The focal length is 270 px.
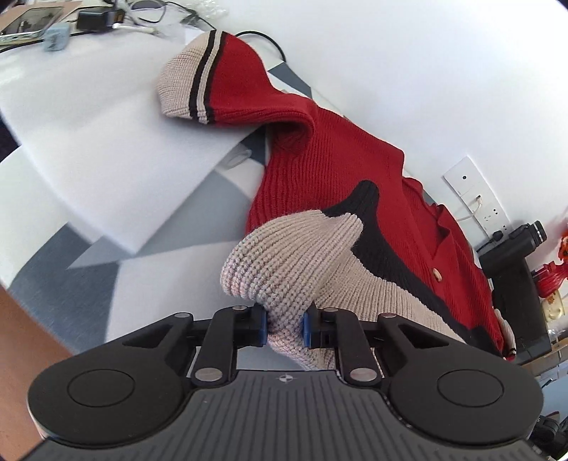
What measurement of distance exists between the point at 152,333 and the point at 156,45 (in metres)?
0.383

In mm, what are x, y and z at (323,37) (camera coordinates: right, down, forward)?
(79, -413, 426)

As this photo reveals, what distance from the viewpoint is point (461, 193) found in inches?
23.11

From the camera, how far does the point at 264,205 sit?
0.228m

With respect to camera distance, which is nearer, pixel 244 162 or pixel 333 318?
pixel 333 318

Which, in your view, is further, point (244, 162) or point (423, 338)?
point (244, 162)

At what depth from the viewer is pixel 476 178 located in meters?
0.546

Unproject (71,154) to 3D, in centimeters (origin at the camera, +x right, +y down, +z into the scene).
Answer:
(-15.8, -6.3, 14.2)

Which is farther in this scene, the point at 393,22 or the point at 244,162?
the point at 393,22

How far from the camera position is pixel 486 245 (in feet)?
2.167

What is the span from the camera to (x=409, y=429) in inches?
1.59

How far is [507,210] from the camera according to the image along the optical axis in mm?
574

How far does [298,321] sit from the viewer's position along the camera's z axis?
120 mm

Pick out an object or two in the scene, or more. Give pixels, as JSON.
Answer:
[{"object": "cardigan", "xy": [337, 177]}]

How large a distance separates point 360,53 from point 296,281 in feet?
1.735

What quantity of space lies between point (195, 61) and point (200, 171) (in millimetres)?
122

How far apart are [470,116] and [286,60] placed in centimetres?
43.5

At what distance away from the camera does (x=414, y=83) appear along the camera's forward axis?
17.63 inches
